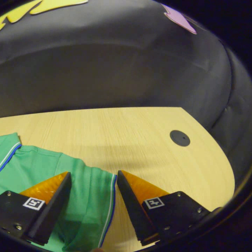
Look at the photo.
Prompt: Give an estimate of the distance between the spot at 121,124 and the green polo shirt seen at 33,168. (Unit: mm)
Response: approximately 199 millimetres

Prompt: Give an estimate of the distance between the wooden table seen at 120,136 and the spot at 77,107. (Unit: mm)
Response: approximately 163 millimetres

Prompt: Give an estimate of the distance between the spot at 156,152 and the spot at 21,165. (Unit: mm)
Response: approximately 239 millimetres

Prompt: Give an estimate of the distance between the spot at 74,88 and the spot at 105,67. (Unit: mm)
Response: approximately 99 millimetres

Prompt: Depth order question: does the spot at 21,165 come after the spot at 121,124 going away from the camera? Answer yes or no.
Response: no

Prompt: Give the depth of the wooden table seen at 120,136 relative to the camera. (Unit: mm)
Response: approximately 215 millimetres

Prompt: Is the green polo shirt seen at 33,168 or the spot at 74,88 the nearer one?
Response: the green polo shirt seen at 33,168

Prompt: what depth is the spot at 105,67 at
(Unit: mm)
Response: approximately 236 millimetres

